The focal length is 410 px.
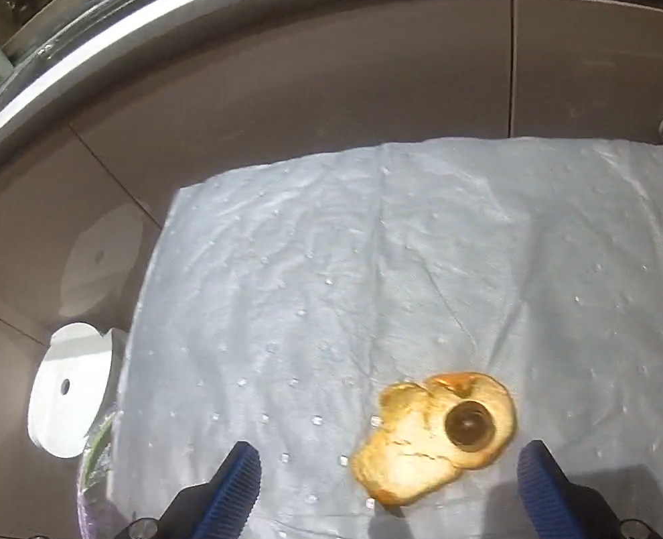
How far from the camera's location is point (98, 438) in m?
0.447

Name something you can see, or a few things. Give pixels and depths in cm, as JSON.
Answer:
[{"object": "dark round pit", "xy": [469, 426], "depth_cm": 17.7}, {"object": "grey cloth-covered table", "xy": [623, 274], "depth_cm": 20.7}]

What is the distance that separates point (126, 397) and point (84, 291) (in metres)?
0.503

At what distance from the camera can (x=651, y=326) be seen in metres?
0.184

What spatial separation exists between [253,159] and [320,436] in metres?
0.316

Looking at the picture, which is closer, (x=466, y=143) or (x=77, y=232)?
(x=466, y=143)

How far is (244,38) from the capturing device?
12.27 inches

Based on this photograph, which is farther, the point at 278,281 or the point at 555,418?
the point at 278,281

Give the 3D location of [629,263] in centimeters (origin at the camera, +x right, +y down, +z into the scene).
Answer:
(18.4, -1.1, 20.9)

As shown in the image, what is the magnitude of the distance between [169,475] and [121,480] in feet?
0.174

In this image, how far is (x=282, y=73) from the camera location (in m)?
0.344

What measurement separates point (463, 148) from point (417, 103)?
0.314 ft

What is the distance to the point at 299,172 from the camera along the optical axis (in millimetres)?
332

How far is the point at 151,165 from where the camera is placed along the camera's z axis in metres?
0.434

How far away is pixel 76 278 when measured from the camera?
632mm

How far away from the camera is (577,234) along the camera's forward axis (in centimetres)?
23.0

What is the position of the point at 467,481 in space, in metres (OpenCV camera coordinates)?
(0.066, 0.103, 0.174)

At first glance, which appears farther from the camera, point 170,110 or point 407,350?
point 170,110
